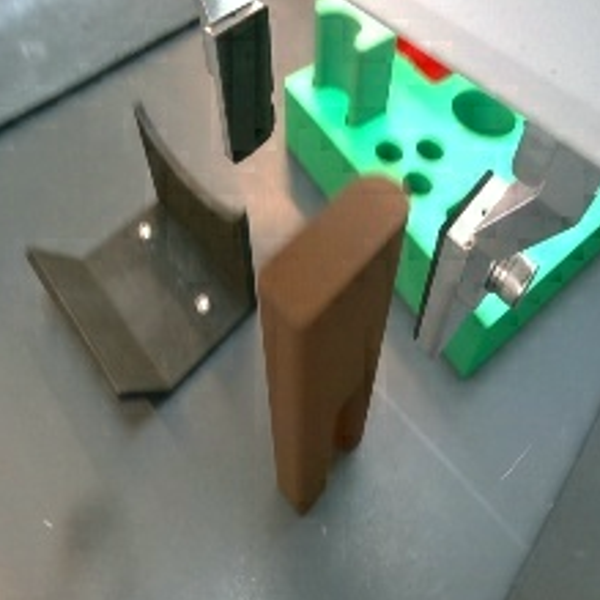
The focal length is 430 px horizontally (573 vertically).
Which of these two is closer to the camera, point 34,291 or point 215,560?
point 215,560

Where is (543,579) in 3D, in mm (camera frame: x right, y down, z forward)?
(127, 109, 216)

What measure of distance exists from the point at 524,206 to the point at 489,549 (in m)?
0.200

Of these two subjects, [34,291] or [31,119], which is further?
[31,119]

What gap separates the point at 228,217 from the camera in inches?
10.59

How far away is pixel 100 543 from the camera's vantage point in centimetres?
24.5

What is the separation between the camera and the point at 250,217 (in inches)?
14.24

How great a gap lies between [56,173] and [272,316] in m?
0.336

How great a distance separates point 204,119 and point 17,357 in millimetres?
229

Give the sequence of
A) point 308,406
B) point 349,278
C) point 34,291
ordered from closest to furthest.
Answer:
1. point 349,278
2. point 308,406
3. point 34,291

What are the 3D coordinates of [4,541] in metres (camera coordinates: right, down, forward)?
(-0.169, 0.104, 0.247)

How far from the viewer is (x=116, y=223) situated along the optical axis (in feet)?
1.180

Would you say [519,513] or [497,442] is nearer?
[519,513]

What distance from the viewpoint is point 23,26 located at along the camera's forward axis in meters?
0.420

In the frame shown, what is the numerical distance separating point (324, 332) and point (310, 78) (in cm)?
27.0

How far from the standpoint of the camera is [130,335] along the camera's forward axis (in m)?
0.298

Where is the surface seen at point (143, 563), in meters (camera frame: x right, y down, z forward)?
(-0.087, 0.111, 0.240)

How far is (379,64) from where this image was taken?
0.312 meters

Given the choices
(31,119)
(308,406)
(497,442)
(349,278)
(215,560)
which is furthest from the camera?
(31,119)

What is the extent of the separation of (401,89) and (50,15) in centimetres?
35.0

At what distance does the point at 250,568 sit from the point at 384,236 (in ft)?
0.552

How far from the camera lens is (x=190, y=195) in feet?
0.986

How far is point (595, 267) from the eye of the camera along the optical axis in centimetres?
33.4
